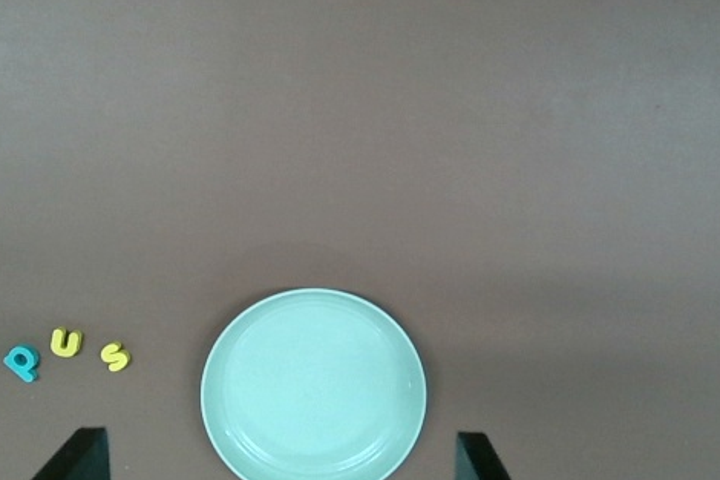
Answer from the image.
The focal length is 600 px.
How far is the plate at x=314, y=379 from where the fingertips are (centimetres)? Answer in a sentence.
The plate lies roughly 38.1 centimeters from the fingertips.
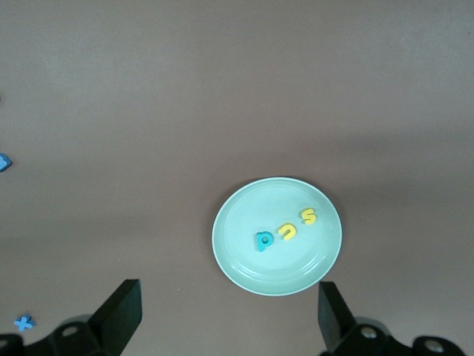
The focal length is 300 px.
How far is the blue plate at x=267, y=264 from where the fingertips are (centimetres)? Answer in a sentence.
The blue plate lies roughly 34.3 centimeters from the fingertips.
